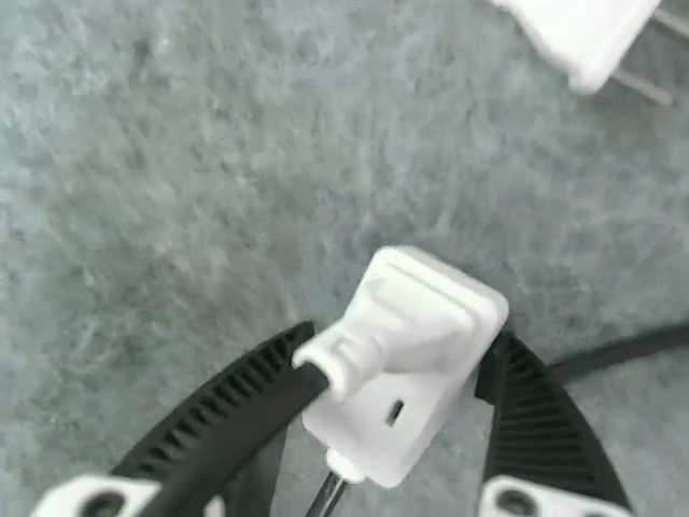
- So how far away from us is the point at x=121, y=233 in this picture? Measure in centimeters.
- 12.8 centimeters or so.
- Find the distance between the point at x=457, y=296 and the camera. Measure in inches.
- Approximately 4.0 inches.
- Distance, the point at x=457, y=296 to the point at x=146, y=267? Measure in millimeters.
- That's roughly 81 millimeters.
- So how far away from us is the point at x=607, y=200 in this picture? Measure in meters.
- 0.113 meters.
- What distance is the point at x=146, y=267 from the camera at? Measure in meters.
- I'd estimate 0.129 meters.
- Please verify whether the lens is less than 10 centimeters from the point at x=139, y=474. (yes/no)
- Yes.
